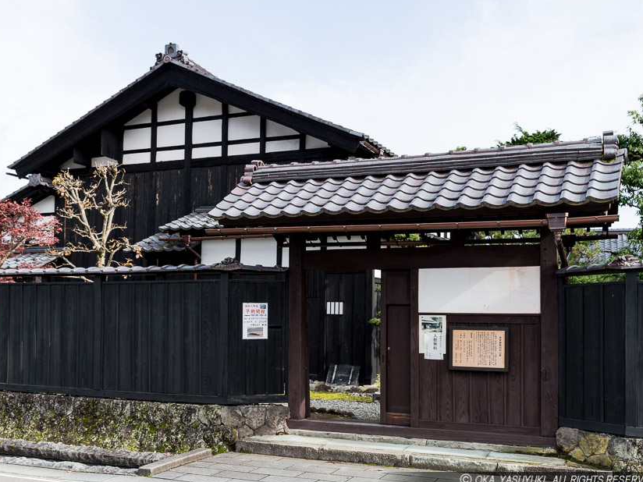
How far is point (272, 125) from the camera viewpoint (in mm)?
17740

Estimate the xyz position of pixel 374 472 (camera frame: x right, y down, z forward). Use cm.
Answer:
(66, 292, 865)

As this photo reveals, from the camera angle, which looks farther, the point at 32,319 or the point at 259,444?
the point at 32,319

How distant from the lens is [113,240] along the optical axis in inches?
731

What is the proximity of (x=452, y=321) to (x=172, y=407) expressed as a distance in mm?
4373

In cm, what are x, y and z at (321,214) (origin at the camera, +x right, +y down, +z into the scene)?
(0, -37, 966)

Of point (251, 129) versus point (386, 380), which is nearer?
point (386, 380)

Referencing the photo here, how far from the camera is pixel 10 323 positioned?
11801 millimetres

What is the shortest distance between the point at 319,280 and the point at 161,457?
29.3ft

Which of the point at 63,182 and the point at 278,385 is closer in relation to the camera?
the point at 278,385

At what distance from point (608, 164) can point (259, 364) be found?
5.69 meters

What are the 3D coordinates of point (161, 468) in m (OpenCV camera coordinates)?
(-2.07, 2.93, 8.75)

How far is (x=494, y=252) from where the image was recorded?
373 inches

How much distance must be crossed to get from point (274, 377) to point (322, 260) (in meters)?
1.94

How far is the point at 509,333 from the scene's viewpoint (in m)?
9.37

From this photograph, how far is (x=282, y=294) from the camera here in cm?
1064

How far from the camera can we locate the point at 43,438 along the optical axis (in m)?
10.9

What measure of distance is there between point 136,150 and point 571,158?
13330mm

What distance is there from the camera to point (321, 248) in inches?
511

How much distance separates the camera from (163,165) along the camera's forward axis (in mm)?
19020

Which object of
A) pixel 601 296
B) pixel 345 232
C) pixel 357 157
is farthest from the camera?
pixel 357 157

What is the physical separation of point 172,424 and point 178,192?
9.66 metres

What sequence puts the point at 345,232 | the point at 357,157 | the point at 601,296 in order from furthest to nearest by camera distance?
the point at 357,157 > the point at 345,232 > the point at 601,296
